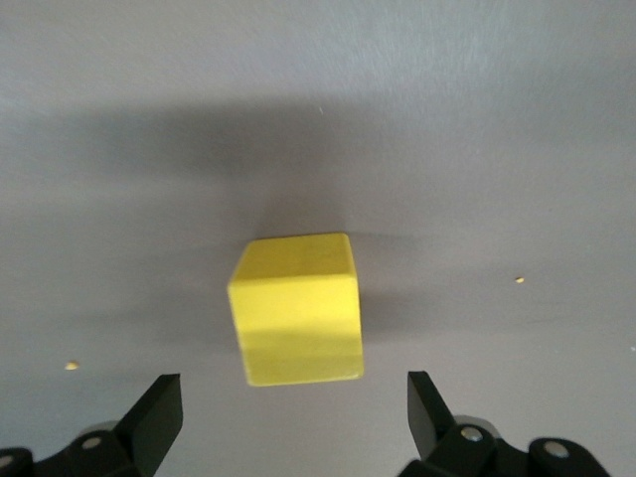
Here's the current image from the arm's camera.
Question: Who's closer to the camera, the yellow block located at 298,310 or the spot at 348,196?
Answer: yellow block located at 298,310

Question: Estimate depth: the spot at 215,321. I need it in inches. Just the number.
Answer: 8

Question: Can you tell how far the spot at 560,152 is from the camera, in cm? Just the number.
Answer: 18

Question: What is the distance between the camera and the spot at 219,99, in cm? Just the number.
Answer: 17

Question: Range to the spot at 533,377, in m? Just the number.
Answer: 0.22

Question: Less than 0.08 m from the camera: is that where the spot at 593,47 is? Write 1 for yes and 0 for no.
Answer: 0

